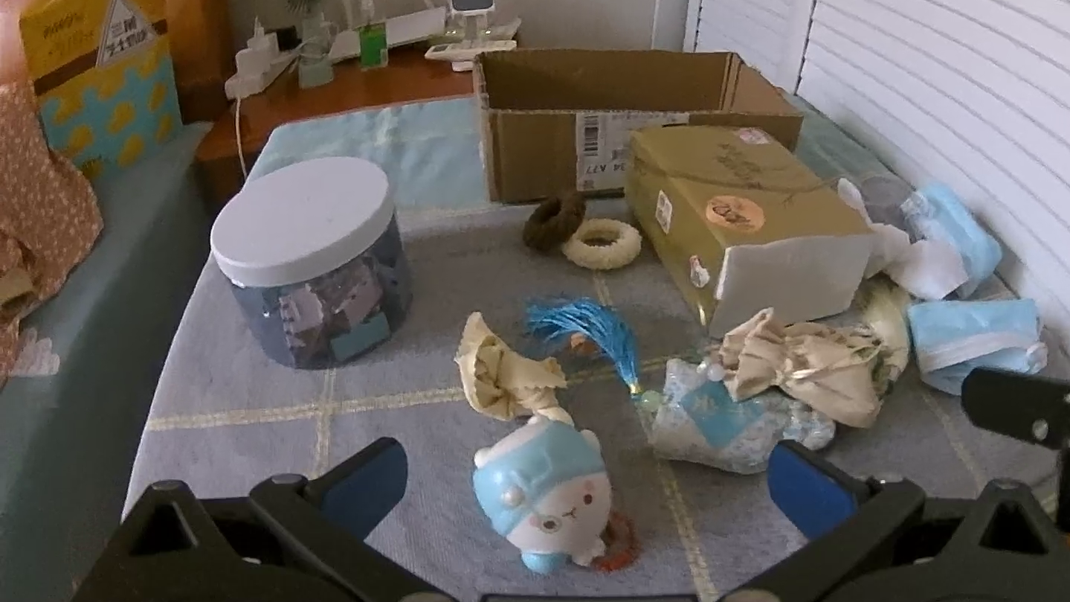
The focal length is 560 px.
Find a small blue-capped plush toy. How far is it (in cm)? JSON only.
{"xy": [543, 489], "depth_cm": 17.1}
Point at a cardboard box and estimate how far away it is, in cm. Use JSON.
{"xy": [559, 126], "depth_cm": 33.1}
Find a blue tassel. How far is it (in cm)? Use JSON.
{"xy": [551, 321], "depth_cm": 27.3}
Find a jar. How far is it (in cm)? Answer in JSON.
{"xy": [307, 247], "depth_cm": 21.8}
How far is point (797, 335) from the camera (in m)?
0.228
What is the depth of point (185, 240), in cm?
58.0
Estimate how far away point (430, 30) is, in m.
0.803
